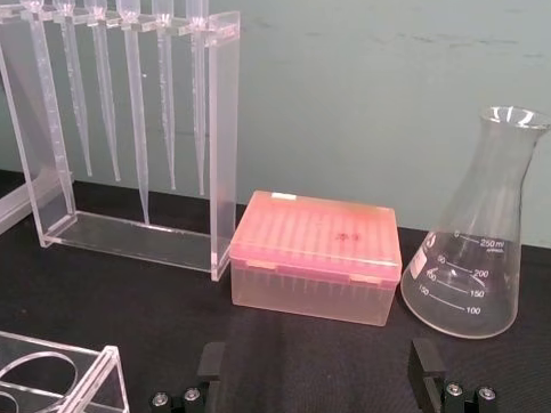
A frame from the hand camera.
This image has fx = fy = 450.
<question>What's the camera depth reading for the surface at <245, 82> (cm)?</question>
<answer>71.2</answer>
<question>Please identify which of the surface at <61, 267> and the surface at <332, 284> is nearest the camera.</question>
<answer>surface at <332, 284></answer>
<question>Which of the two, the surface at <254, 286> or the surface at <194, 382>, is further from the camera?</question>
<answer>surface at <254, 286></answer>
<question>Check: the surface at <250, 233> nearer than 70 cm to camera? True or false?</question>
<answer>true</answer>
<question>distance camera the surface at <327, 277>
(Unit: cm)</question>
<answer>30.6</answer>
